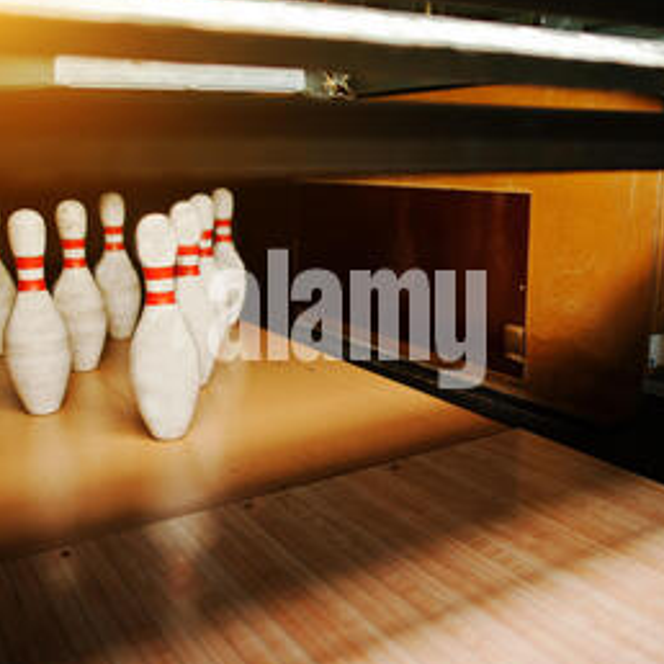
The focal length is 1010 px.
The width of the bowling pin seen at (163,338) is 0.1 m.
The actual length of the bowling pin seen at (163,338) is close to 0.4 m.
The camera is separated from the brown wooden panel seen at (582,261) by 1.8 m.
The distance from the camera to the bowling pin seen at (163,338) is 1.6 m.
